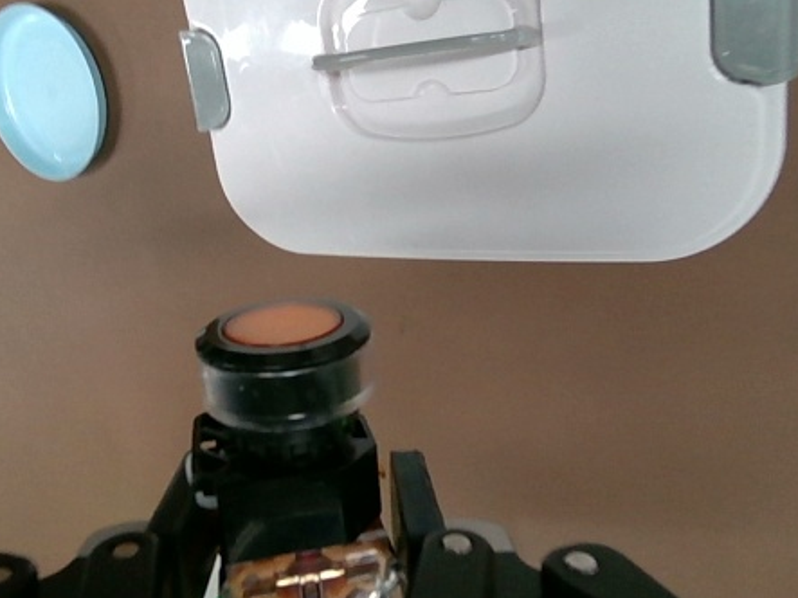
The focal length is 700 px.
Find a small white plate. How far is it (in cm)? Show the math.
Position in the image: (44, 89)
Endpoints: (2, 9), (83, 170)
Apparent size = √((83 - 2)² + (170 - 9)²) = 180 px
Actual size ≈ 18.5 cm
Depth = focal length · actual size / apparent size = 700 · 18.5 / 180 = 71.9 cm
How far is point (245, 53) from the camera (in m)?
0.430
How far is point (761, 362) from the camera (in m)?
0.485
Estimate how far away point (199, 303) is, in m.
0.739
